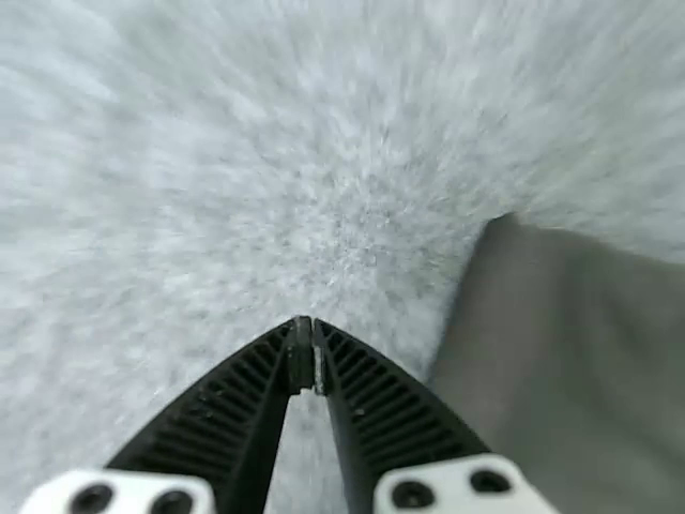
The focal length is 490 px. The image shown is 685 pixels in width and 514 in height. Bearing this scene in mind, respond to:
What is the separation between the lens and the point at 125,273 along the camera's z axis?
16.8 centimetres

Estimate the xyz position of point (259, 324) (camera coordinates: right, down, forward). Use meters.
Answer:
(-0.025, 0.026, 0.176)

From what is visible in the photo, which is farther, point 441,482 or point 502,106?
point 502,106

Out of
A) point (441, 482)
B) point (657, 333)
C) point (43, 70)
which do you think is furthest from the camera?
point (657, 333)

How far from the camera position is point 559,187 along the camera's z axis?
0.555 ft

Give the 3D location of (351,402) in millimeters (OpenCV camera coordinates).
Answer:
(4, 29, 94)

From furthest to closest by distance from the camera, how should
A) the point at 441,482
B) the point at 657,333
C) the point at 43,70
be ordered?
the point at 657,333
the point at 43,70
the point at 441,482

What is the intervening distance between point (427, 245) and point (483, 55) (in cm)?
6.4

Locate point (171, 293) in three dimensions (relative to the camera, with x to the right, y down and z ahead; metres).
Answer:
(-0.055, 0.015, 0.171)

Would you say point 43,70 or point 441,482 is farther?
point 43,70

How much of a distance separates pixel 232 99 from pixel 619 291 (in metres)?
0.151

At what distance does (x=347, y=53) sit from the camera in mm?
154

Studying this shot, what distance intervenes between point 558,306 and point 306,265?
93 mm

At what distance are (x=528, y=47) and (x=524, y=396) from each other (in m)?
0.125

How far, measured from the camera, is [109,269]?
167 millimetres

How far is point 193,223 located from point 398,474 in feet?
0.380

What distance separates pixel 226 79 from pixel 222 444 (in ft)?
0.370

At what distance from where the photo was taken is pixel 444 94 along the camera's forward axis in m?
0.159

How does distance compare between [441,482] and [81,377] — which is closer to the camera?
[441,482]

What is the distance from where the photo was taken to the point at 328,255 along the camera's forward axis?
6.73 inches

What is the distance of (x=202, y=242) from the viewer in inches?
6.58

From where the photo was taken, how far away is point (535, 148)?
16.5 centimetres

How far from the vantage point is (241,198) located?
0.539 feet
